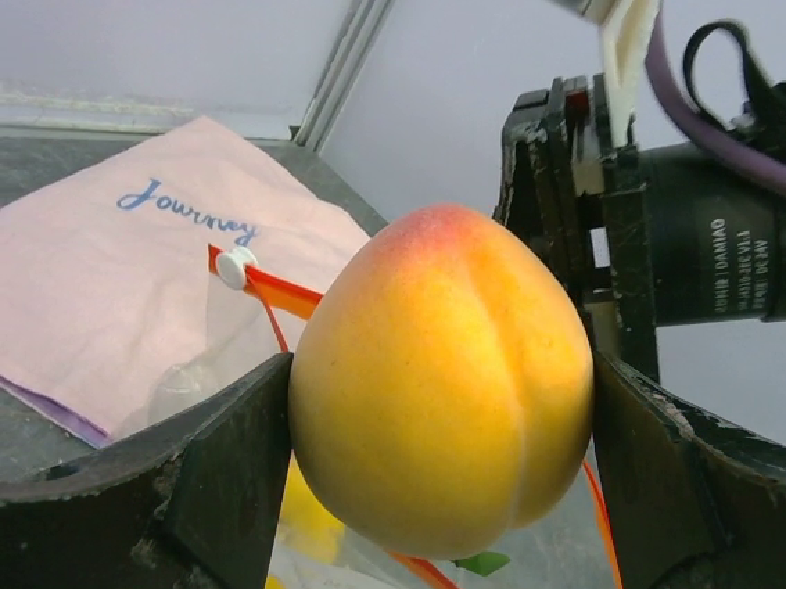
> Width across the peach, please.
7.2 cm.
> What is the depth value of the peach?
11.0 cm.
